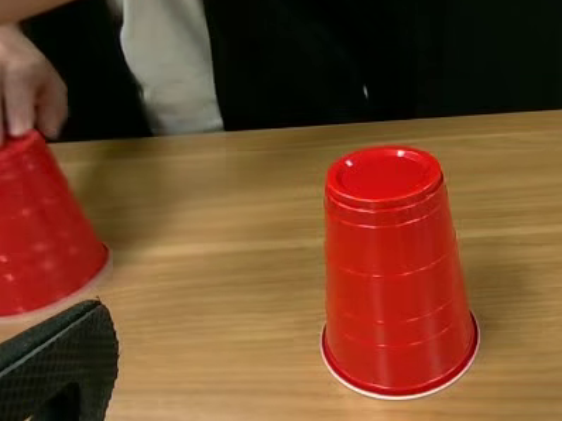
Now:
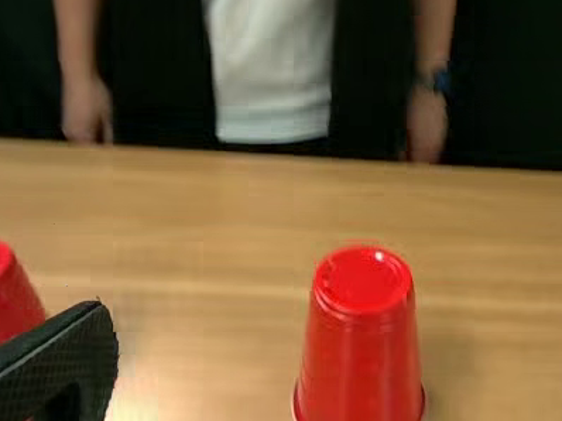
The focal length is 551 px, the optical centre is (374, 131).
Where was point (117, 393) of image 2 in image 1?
[127, 355]
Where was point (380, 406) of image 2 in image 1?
[422, 325]
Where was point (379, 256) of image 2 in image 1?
[401, 153]
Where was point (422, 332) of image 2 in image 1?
[466, 264]
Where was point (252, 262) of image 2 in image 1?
[271, 219]
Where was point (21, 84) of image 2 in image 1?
hidden
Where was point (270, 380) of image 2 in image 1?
[296, 327]
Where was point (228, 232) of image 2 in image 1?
[244, 196]
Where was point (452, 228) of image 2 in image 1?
[488, 166]
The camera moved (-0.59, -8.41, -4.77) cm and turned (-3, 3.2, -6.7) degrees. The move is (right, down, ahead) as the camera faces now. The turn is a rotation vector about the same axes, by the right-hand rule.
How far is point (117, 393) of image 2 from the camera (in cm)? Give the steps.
In image 1: (127, 355)
Lens distortion: small
Without the rotation = (127, 355) rotated by (3, -3.2, 6.7) degrees = (71, 296)
Shift in y = 296 - 393 = -97 px
Pixels from centre = 296 - 131 = 165 px
Depth = (focal length * move down - pixels from centre * move ahead) / shift = (551 * (-8.41) - 165 * (-4.77)) / (-97) = (-4633.91 - (-787.05)) / (-97) = -3846.86 / (-97) = 39.7 cm
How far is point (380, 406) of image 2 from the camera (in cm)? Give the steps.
In image 1: (422, 325)
Lens distortion: small
Without the rotation = (422, 325) rotated by (3, -3.2, 6.7) degrees = (370, 295)
Shift in y = 295 - 406 = -111 px
Pixels from centre = 295 - 131 = 164 px
Depth = (focal length * move down - pixels from centre * move ahead) / shift = (551 * (-8.41) - 164 * (-4.77)) / (-111) = (-4633.91 - (-782.28)) / (-111) = -3851.63 / (-111) = 34.7 cm
